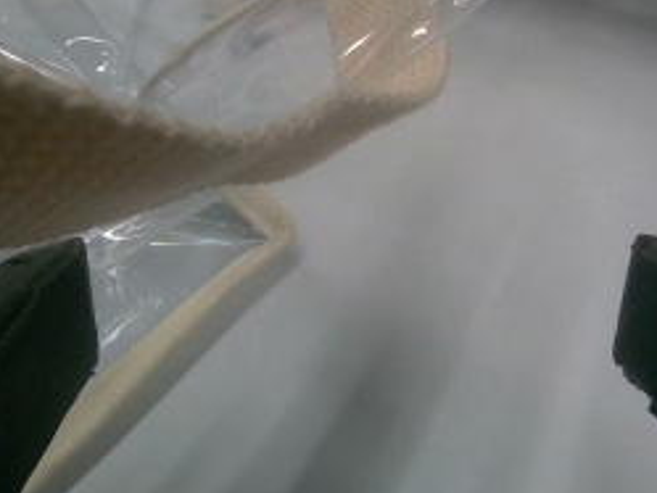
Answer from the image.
Determine the distance from the point at x=397, y=473 to the point at x=220, y=119. [centimetres]
14.6 centimeters
Camera distance of the point at x=497, y=104? [centimetres]
26.1 centimeters
Calculate the distance from the point at x=222, y=204 to the point at x=383, y=1. [centimetres]
9.3 centimeters
I want the one farther from the camera, the point at x=397, y=473 or the point at x=220, y=119.
the point at x=220, y=119
How far away does the point at x=560, y=98 sit from the point where this was shot? [centimetres]
27.0 centimeters
Say the depth of the point at x=222, y=204. [centimetres]
19.0 centimeters
